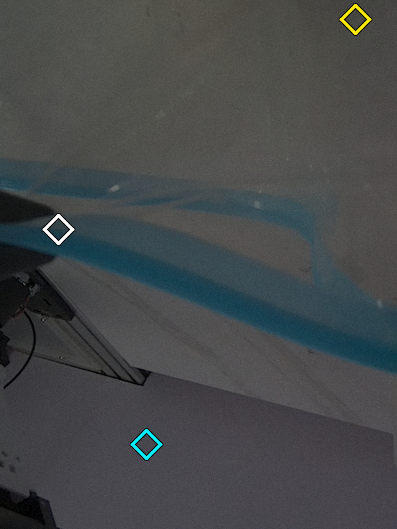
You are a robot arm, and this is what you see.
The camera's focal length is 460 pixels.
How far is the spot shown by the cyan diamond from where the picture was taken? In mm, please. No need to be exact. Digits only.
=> 778
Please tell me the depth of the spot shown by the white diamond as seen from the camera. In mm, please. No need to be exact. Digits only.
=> 93
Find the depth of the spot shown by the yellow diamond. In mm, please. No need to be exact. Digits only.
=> 197
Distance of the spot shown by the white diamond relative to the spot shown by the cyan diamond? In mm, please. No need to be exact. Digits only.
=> 746
